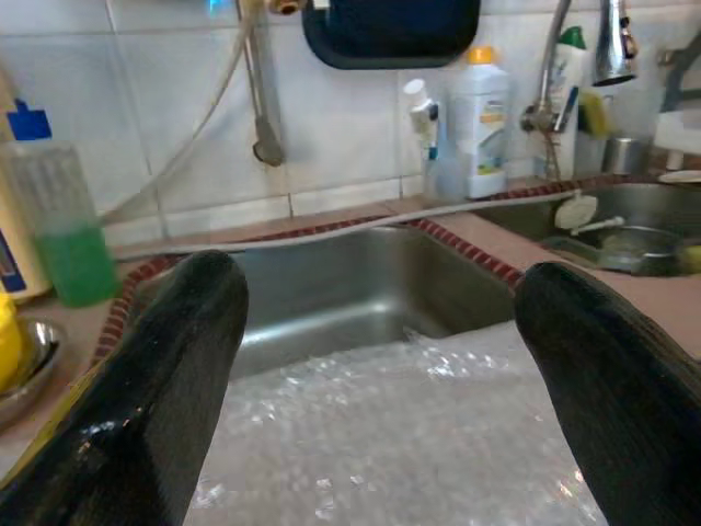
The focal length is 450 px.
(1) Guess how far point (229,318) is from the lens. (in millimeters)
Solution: 87 mm.
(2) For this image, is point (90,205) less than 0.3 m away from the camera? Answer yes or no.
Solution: No.
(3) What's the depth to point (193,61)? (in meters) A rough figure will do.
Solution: 0.59 m.
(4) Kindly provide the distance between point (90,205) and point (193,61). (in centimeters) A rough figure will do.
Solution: 25 cm.
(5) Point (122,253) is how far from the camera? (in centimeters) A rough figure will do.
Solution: 60 cm.
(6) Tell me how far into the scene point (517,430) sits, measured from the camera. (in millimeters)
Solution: 254 mm.
